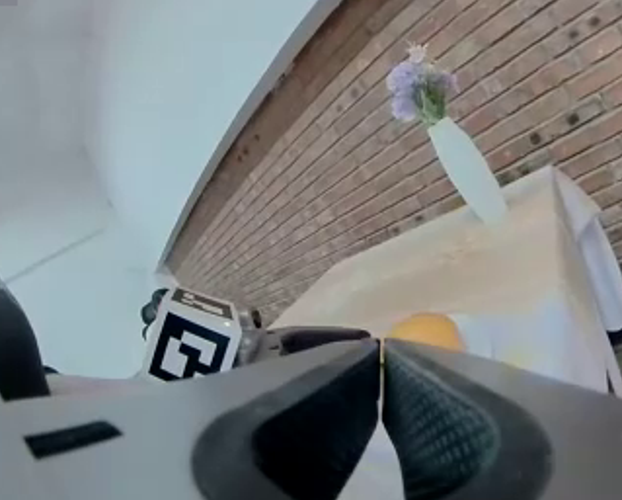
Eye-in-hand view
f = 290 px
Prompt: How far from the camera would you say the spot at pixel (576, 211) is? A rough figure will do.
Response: 45 centimetres

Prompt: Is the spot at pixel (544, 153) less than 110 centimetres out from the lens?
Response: yes

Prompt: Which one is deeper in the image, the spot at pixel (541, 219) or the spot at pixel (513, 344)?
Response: the spot at pixel (541, 219)

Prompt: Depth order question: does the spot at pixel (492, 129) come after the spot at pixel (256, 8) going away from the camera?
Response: no

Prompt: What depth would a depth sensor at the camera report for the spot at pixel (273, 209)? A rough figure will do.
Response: 148 centimetres

